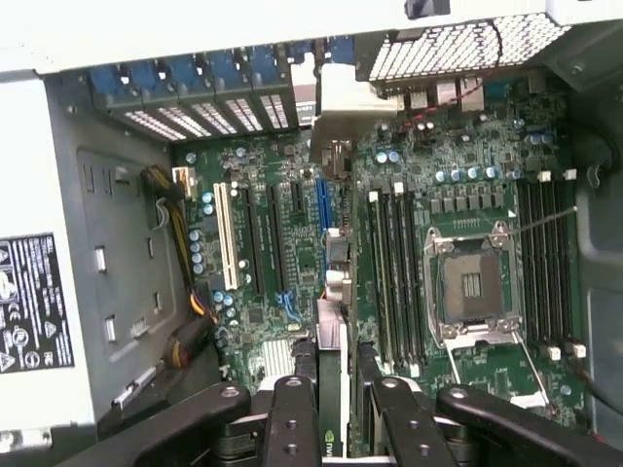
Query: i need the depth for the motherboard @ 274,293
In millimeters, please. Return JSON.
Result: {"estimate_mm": 321}
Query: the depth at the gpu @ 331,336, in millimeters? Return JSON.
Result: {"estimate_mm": 141}
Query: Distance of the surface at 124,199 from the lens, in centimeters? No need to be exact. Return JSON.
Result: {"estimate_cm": 23}
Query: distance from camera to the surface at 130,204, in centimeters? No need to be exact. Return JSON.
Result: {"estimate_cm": 24}
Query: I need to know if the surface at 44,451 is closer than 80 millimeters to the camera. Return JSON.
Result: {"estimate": false}
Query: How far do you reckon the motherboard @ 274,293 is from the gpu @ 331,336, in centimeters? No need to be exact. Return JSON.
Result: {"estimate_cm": 18}
